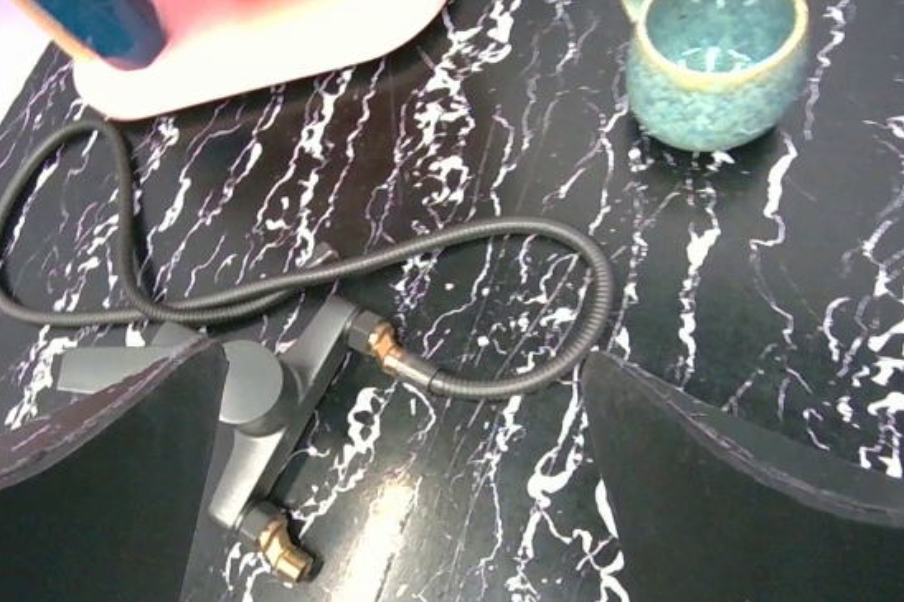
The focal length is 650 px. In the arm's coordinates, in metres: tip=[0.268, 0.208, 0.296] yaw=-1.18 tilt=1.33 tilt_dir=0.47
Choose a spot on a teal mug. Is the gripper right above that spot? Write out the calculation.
Teal mug: at (718, 51)
Going straight down, the gripper lands at: (554, 505)
Gap right in the image ≈ 0.149 m
Gap up in the image ≈ 0.292 m
Image right, in the arm's axes = (cos(yaw), sin(yaw)) = (cos(-1.18), sin(-1.18)) = (0.381, -0.925)
Image up, in the arm's axes = (-sin(yaw), cos(yaw)) = (0.925, 0.381)
Move = gap right · image right + gap up · image up = 0.149 · (0.381, -0.925) + 0.292 · (0.925, 0.381) = (0.327, -0.027) m
Goal = tip + move = (0.268, 0.208) + (0.327, -0.027) = (0.595, 0.181) m
Distance to move = √(0.327² + (-0.027)²) = 0.328 m
Lined up (within 0.02 m)? 0.328 ≥ 0.02, so no
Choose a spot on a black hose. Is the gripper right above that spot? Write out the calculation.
Black hose: at (244, 301)
Going straight down, the gripper lands at: (554, 505)
Gap right in the image ≈ -0.216 m
Gap up in the image ≈ 0.158 m
Image right, in the arm's axes = (cos(yaw), sin(yaw)) = (cos(-1.18), sin(-1.18)) = (0.381, -0.925)
Image up, in the arm's axes = (-sin(yaw), cos(yaw)) = (0.925, 0.381)
Move = gap right · image right + gap up · image up = -0.216 · (0.381, -0.925) + 0.158 · (0.925, 0.381) = (0.064, 0.260) m
Goal = tip + move = (0.268, 0.208) + (0.064, 0.260) = (0.332, 0.468) m
Distance to move = √(0.064² + 0.260²) = 0.268 m
Lined up (within 0.02 m)? 0.268 ≥ 0.02, so no
